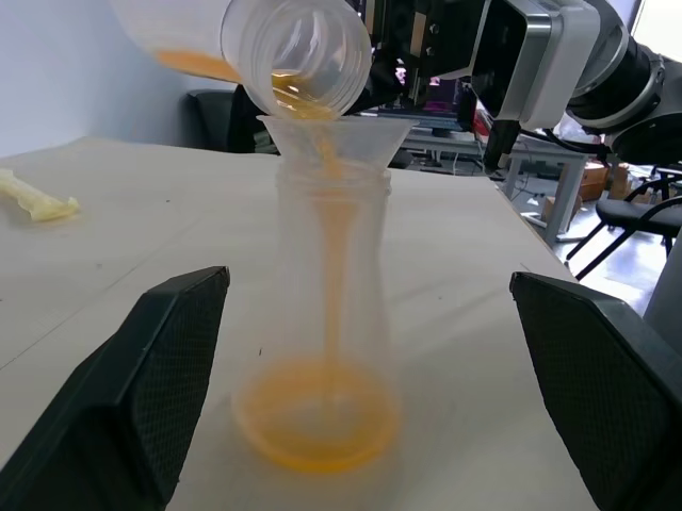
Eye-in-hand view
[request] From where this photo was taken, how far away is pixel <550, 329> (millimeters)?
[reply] 83 mm
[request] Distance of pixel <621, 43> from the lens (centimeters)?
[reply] 24.6 cm
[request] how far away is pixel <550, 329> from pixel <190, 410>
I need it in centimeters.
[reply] 7.0 cm
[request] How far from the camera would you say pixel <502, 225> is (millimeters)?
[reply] 522 mm
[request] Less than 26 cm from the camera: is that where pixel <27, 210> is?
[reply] no
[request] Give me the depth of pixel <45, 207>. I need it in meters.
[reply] 0.425 m
